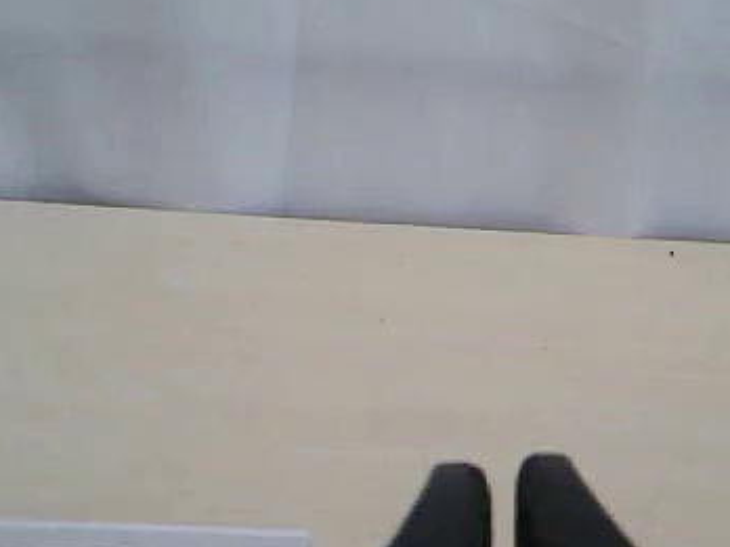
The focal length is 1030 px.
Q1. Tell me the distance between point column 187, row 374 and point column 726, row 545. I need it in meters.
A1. 0.283

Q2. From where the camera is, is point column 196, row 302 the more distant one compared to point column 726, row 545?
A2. yes

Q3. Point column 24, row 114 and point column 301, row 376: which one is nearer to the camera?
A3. point column 301, row 376

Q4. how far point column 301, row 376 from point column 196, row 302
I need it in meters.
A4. 0.105

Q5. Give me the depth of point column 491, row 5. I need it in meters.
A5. 0.665

